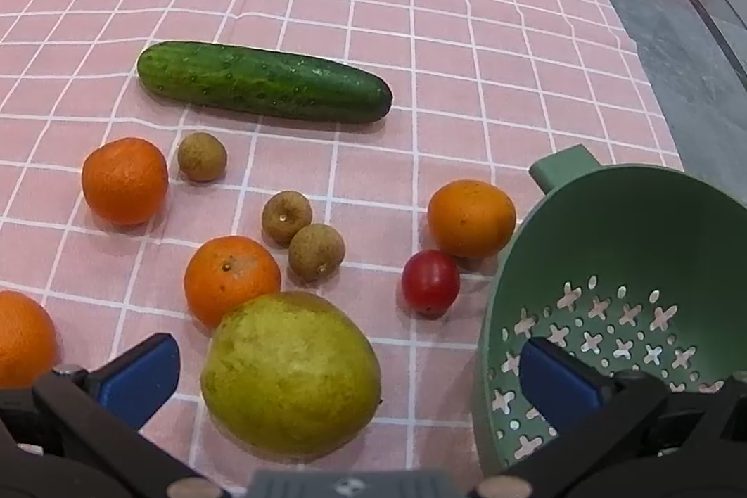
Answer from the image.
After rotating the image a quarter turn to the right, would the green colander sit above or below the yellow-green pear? below
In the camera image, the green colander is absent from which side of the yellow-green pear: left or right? left
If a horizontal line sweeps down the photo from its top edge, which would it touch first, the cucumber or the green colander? the cucumber
